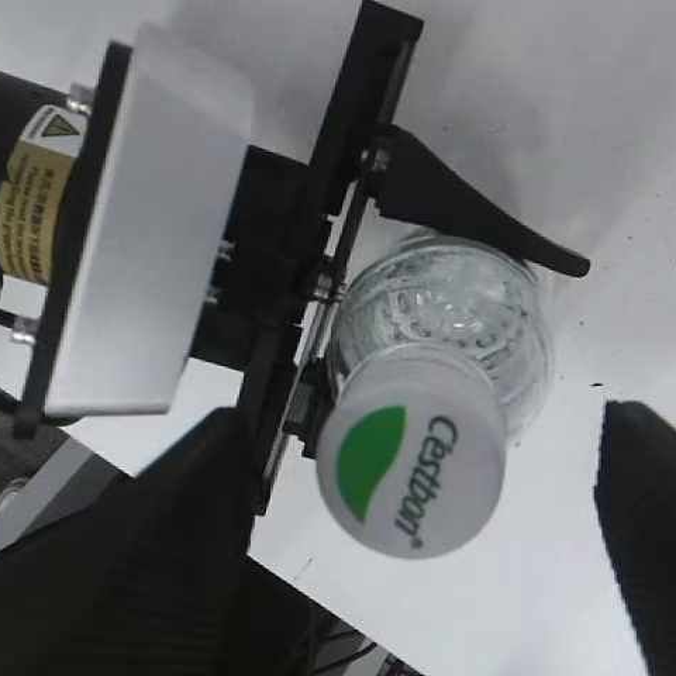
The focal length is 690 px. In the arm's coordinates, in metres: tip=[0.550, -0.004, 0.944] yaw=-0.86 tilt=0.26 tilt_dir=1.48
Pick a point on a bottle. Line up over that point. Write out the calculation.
Bottle: at (438, 352)
Going straight down, the gripper lands at: (427, 457)
Gap right in the picture ≈ 0.002 m
Gap up in the picture ≈ 0.018 m
Picture right, in the arm's axes = (cos(yaw), sin(yaw)) = (cos(-0.86), sin(-0.86)) = (0.652, -0.758)
Picture up, in the arm's axes = (-sin(yaw), cos(yaw)) = (0.758, 0.652)
Move = gap right × picture right + gap up × picture up = 0.002 × (0.652, -0.758) + 0.018 × (0.758, 0.652) = (0.015, 0.010) m
New position = tip + move = (0.550, -0.004) + (0.015, 0.010) = (0.565, 0.006) m
Distance to move = √(0.015² + 0.010²) = 0.018 m
Lined up to begin with (within 0.02 m)? 0.018 < 0.02, so yes
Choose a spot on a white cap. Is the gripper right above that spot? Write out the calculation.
White cap: at (413, 437)
Going straight down, the gripper lands at: (427, 457)
Gap right in the picture ≈ 0.000 m
Gap up in the picture ≈ 0.009 m
Picture right, in the arm's axes = (cos(yaw), sin(yaw)) = (cos(-0.86), sin(-0.86)) = (0.652, -0.758)
Picture up, in the arm's axes = (-sin(yaw), cos(yaw)) = (0.758, 0.652)
Move = gap right × picture right + gap up × picture up = 0.000 × (0.652, -0.758) + 0.009 × (0.758, 0.652) = (0.007, 0.006) m
New position = tip + move = (0.550, -0.004) + (0.007, 0.006) = (0.557, 0.002) m
Distance to move = √(0.007² + 0.006²) = 0.009 m
Lined up (within 0.02 m)? 0.009 < 0.02, so yes
